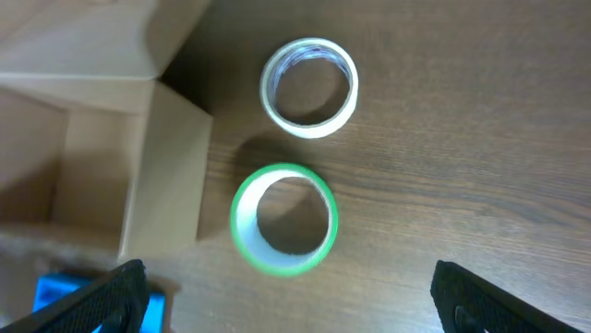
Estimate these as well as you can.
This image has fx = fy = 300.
Is the pale tape roll located at (307,49) located at the right of the gripper, in this picture?
A: No
B: Yes
B
what is distance of the pale tape roll located at (307,49) to the camera
A: 17.8 cm
B: 48.3 cm
C: 29.3 cm
C
Align with the green tape roll located at (280,264): left or right?
A: right
B: left
B
How far ahead along the tool axis is the green tape roll located at (280,264) from the TCP?
A: 12.4 cm
B: 21.4 cm
C: 36.9 cm
A
